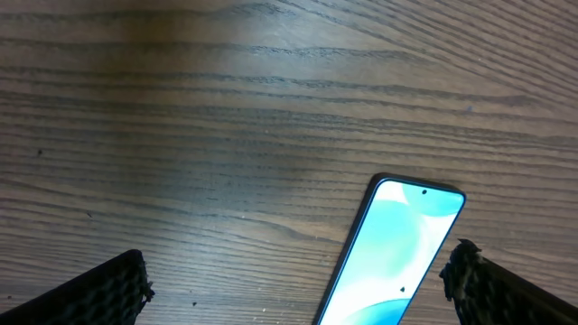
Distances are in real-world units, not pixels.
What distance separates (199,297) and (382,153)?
6.43 inches

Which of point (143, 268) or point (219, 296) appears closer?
point (143, 268)

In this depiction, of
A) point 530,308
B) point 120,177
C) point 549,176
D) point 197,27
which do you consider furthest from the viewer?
point 549,176

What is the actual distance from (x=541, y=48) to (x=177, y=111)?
0.23m

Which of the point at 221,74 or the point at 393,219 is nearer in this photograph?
the point at 221,74

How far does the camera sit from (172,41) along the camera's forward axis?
0.14 meters

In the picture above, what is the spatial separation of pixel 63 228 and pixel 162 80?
107 mm

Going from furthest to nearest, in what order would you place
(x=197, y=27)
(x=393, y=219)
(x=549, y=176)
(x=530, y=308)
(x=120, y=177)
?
(x=549, y=176) → (x=393, y=219) → (x=120, y=177) → (x=197, y=27) → (x=530, y=308)

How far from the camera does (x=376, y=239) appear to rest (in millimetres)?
210

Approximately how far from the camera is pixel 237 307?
22.0 cm

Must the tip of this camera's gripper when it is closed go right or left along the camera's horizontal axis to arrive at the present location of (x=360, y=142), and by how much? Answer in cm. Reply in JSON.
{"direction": "right", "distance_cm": 4.6}

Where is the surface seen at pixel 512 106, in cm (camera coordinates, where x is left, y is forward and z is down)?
(-15.2, 19.7, -3.9)

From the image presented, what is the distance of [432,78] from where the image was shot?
0.18 m

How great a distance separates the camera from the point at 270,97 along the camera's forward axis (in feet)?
0.54

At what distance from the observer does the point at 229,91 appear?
0.518ft

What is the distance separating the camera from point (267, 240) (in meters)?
0.20

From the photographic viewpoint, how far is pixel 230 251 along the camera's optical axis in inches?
7.83

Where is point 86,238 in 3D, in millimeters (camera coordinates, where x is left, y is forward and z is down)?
(122, 175, 45)

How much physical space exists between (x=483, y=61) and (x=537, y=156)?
0.320 ft

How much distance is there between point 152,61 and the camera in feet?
0.48

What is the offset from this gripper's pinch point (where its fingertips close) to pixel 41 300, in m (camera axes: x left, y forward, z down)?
(0.051, -0.034, -0.005)

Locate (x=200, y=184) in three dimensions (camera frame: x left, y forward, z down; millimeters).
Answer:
(53, 176, 13)

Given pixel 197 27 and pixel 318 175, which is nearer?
pixel 197 27

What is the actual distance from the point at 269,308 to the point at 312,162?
12.4 centimetres

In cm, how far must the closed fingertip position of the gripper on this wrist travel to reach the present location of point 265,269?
12.4

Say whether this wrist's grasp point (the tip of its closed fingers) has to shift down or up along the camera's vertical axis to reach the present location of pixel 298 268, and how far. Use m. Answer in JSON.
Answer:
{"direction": "down", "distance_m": 0.044}

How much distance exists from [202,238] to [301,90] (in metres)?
0.11
